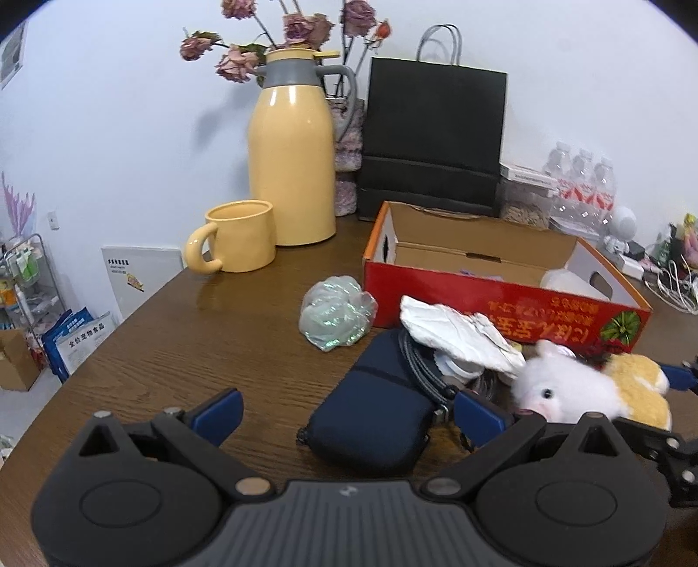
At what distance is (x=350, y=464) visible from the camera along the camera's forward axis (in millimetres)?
173

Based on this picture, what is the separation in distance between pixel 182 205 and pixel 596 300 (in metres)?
0.94

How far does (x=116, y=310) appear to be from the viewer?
109.0 centimetres

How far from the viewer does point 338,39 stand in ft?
1.64

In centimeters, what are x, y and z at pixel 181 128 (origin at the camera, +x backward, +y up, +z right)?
(-66.7, 49.3, -44.3)

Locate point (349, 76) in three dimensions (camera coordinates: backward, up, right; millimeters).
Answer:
(-377, 346, -1)

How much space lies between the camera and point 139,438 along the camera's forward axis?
0.08 m

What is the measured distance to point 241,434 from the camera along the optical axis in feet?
0.69

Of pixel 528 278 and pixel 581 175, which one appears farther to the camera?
pixel 581 175

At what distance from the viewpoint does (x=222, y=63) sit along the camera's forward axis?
1.226 feet

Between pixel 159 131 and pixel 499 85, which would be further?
pixel 159 131

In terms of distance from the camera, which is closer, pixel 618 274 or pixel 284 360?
pixel 284 360

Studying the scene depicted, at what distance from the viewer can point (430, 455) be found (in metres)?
0.20

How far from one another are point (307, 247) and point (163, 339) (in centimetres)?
27.0

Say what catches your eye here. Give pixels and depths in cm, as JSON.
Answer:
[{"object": "navy pouch", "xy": [375, 406], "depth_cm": 20.0}]

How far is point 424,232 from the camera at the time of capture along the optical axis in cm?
47.9

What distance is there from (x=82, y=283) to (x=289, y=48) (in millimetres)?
1320

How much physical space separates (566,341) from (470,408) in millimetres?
239
